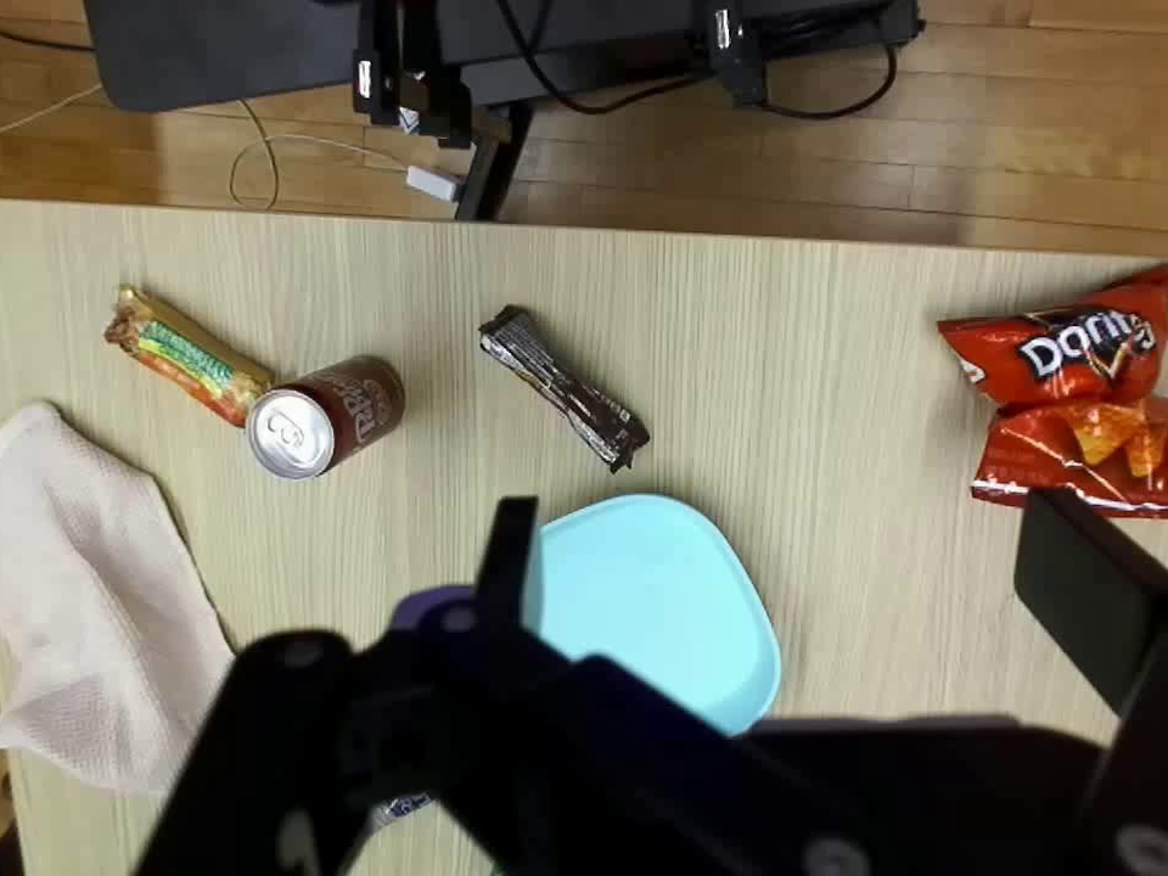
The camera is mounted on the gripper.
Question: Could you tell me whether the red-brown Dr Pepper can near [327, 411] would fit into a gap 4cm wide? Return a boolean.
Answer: False

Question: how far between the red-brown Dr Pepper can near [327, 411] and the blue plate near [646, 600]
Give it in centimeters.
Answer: Best guess: 25cm.

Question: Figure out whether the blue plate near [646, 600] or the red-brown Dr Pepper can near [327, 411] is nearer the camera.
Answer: The red-brown Dr Pepper can sits closer.

